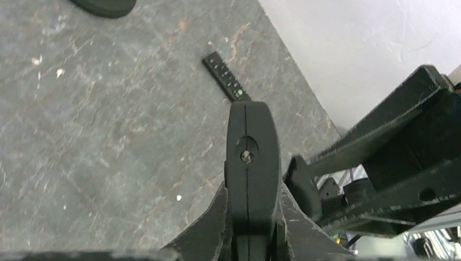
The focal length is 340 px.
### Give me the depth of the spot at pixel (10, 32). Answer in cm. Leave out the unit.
39.2

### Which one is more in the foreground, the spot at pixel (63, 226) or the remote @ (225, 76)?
spot at pixel (63, 226)

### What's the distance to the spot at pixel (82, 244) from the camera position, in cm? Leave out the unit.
35.5

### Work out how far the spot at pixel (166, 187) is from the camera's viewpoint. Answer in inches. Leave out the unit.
17.4

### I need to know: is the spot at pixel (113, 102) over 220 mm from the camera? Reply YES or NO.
YES.

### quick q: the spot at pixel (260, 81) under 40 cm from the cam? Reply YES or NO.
NO.

